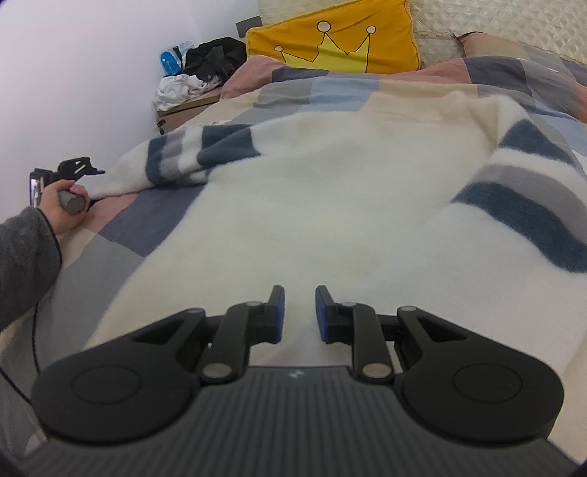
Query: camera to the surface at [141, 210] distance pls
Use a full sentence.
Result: The camera sees the surface at [141, 210] at a depth of 36.9 cm.
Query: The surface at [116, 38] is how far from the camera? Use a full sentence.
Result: The distance between the lens and the surface at [116, 38] is 81.8 cm.
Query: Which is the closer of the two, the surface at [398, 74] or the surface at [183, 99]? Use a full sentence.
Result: Of the surface at [398, 74] and the surface at [183, 99], nearest the camera position is the surface at [398, 74].
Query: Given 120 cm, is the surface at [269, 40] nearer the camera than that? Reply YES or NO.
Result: YES.
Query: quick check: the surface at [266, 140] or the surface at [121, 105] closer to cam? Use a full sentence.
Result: Between the surface at [121, 105] and the surface at [266, 140], the nearer to the camera turns out to be the surface at [266, 140].
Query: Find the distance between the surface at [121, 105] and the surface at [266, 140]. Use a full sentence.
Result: The straight-line distance between the surface at [121, 105] and the surface at [266, 140] is 106.9 cm.
